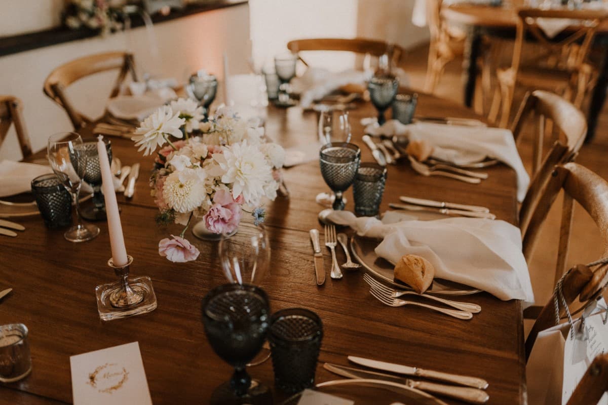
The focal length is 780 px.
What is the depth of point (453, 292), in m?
1.34
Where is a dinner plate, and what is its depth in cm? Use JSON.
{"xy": [386, 270], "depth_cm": 141.3}
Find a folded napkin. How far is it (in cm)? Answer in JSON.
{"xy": [455, 250], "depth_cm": 142.4}
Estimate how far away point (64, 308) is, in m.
1.32
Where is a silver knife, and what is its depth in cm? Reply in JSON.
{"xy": [421, 373], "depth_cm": 118.1}
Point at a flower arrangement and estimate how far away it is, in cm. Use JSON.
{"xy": [206, 170], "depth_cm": 139.1}
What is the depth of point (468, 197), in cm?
170.2
